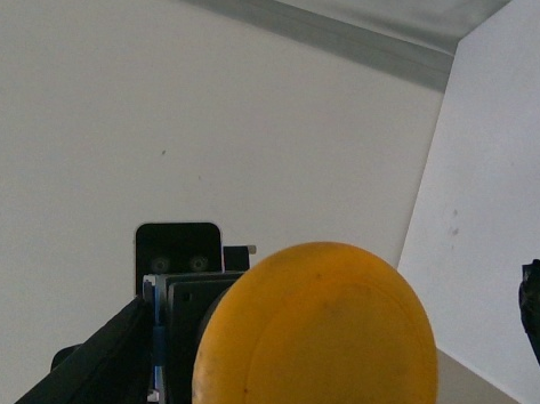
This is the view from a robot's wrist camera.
the yellow button near x=316, y=357–the surface at x=297, y=169 distance (cm): 66
more distant of the surface at x=74, y=152 / the yellow button near x=316, y=357: surface at x=74, y=152
the surface at x=259, y=379 compared to the surface at x=325, y=88, nearer: surface at x=259, y=379
distance camera to the surface at x=497, y=242 (cm): 50
viewer distance to the surface at x=416, y=276 (cm): 68
distance from the surface at x=74, y=152 to the surface at x=497, y=242 (cm): 59
the surface at x=297, y=169 distance to camera (cm): 73
estimated depth of the surface at x=94, y=65 (cm): 69
